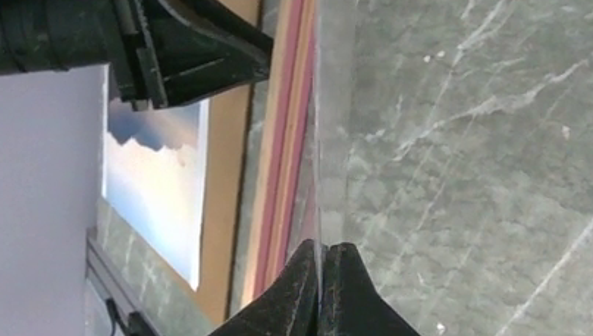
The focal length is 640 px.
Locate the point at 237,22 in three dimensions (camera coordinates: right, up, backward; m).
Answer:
(-0.039, 0.097, -0.433)

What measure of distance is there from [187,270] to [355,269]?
52.2 centimetres

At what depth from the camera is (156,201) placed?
677 millimetres

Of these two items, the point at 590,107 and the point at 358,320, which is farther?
the point at 590,107

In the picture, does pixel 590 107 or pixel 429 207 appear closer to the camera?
pixel 590 107

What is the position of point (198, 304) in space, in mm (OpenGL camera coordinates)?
(-90, -128, -604)

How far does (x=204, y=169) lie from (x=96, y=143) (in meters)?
0.35

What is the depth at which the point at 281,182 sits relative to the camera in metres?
0.45

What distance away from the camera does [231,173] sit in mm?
531

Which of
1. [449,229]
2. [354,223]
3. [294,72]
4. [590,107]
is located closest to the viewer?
[590,107]

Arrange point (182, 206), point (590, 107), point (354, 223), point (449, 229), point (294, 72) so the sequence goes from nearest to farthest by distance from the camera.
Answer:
1. point (590, 107)
2. point (449, 229)
3. point (354, 223)
4. point (294, 72)
5. point (182, 206)

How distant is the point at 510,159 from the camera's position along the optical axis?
293 mm

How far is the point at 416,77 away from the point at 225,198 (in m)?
0.24

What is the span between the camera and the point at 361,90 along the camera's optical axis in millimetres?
383

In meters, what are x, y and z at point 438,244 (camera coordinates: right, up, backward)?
(0.077, -0.041, -0.337)

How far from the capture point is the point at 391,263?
0.37m

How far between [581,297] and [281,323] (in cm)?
21.6

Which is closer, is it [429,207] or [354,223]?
[429,207]

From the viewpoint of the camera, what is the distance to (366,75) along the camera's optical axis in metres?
0.38

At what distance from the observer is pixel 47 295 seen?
0.91 meters

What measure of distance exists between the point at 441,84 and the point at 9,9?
0.25 meters

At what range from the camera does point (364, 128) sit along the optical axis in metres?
0.38

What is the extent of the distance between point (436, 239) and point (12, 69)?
0.27 meters
